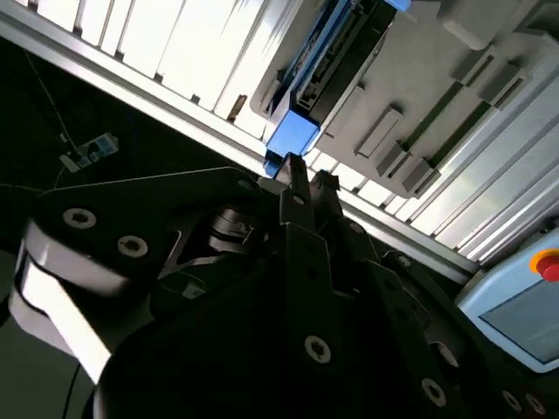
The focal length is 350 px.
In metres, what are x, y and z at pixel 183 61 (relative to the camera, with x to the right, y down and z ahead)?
(-0.089, -0.139, 0.326)

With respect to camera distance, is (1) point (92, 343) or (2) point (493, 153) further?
(2) point (493, 153)

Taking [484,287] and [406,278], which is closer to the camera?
[406,278]

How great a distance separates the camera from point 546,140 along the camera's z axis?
0.35 metres

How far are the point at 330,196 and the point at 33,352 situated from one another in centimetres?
167.0

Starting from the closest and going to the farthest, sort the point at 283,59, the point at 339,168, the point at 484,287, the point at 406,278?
the point at 406,278, the point at 283,59, the point at 339,168, the point at 484,287

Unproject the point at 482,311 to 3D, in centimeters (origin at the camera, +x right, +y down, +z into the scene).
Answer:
(26.2, 13.3, 43.8)

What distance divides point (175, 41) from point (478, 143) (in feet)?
1.04

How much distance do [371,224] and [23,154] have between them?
1.40m

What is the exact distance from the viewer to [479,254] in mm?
433

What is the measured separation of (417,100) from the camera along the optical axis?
33.0 centimetres

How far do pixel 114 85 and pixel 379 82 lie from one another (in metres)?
0.26

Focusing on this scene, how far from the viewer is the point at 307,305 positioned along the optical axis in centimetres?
7.3

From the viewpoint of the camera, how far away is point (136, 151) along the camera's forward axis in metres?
1.27

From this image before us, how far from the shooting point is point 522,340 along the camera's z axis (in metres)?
0.47

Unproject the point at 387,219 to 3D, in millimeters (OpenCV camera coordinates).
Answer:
(130, 14, 412)

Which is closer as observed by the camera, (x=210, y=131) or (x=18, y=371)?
(x=210, y=131)

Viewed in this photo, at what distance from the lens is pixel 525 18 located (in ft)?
0.95

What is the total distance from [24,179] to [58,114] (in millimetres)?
342

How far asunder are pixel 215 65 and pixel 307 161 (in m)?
0.13

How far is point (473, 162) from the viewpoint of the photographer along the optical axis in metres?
0.37

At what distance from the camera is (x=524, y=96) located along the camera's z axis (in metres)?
0.33

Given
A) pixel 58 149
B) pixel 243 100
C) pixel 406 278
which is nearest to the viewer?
pixel 406 278
